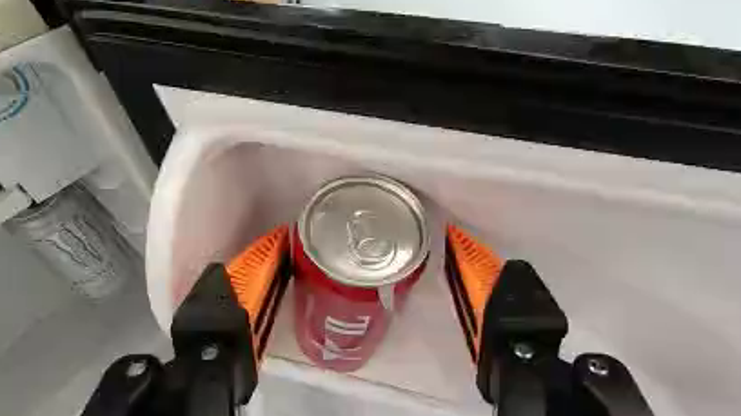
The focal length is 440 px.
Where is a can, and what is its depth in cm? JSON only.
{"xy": [360, 238], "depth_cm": 16.9}
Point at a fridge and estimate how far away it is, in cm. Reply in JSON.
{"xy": [716, 208], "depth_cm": 14.4}
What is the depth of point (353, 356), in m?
0.206
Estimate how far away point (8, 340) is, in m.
0.532
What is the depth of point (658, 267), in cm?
17.8
